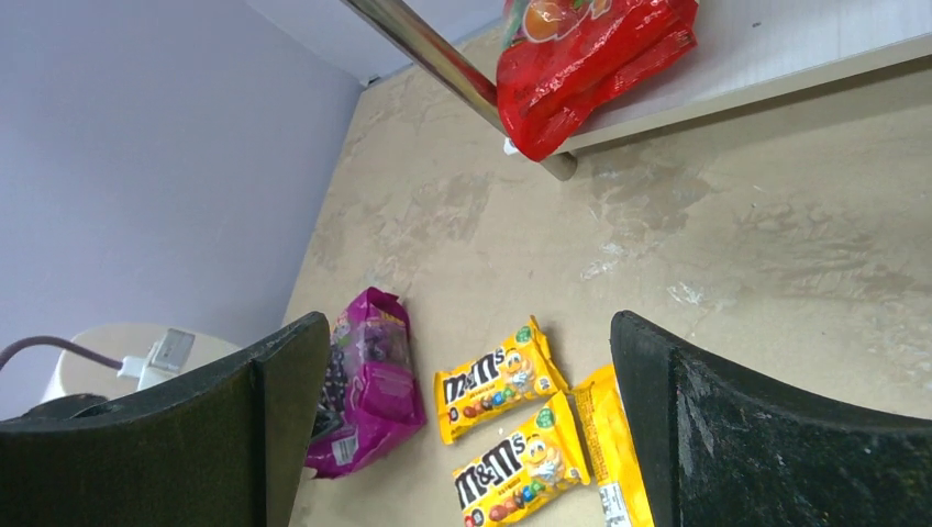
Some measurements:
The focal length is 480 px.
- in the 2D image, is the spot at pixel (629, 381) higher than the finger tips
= no
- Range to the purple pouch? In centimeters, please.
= 42.9
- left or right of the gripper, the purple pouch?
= left
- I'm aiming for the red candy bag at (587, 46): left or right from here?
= right
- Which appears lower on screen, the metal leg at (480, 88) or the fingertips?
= the fingertips
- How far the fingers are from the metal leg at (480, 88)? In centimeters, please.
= 24.9
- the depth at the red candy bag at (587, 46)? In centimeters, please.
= 28.1
